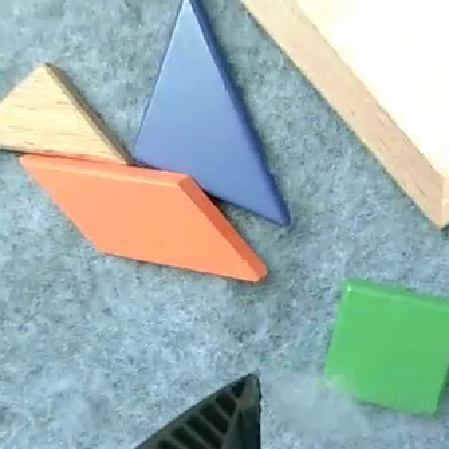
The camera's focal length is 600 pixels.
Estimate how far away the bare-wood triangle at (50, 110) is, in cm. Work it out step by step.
True size ≈ 2.3 cm
Endpoints: (46, 154), (55, 67)
Size in pixels = sqrt((55 - 46)^2 + (154 - 67)^2) = 87 px
Distance from the camera = focal length * true size / size in pixels = 600 * 2.3 / 87 = 15.9 cm
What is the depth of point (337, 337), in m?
0.18
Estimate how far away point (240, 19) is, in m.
0.16
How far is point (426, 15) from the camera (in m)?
0.15
